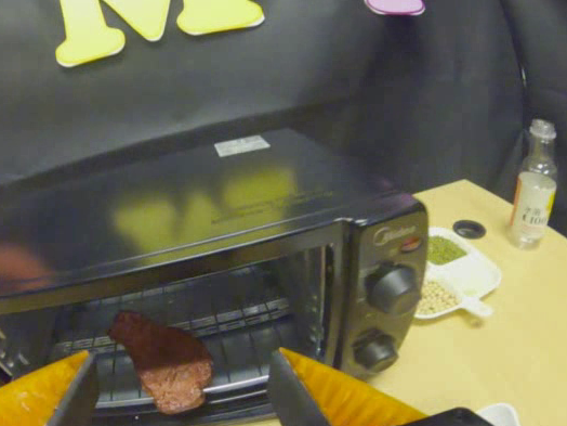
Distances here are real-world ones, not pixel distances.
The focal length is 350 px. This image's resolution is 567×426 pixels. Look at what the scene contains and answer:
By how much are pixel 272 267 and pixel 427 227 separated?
0.20 meters

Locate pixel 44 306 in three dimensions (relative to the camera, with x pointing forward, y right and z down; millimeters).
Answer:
(148, -124, 58)

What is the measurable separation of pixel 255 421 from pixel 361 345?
4.88 inches

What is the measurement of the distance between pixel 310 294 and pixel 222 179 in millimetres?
120

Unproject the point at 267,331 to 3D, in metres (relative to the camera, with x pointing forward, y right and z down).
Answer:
(0.294, -0.009, 0.119)

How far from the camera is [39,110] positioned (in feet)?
1.42

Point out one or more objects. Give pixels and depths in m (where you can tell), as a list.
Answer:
- wire rack (231, 314)
- clear bottle (533, 190)
- black toaster oven (241, 195): 0.227 m
- small black cap (469, 229): 0.503 m

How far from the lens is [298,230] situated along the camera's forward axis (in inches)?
7.01

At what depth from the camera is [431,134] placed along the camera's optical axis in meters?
0.72

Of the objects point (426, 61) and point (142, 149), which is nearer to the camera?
point (142, 149)

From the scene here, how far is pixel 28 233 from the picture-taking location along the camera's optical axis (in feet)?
0.70

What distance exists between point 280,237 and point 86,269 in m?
0.10

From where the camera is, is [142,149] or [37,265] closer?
[37,265]

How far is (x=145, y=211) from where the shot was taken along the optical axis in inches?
8.71

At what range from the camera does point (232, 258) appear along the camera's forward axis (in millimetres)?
170

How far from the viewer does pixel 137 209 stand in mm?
227

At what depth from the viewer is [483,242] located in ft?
1.55

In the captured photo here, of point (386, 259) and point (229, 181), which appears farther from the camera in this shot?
point (229, 181)
